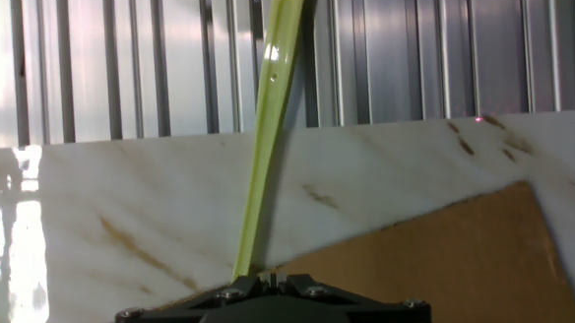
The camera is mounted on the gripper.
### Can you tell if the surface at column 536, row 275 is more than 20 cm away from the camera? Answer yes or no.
Yes

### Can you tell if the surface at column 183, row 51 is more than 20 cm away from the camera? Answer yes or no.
Yes

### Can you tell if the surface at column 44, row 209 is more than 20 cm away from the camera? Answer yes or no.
Yes

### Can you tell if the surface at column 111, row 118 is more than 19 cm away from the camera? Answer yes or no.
Yes

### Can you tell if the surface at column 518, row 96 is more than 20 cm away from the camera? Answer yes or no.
Yes

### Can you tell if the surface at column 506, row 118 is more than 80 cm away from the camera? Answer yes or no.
No

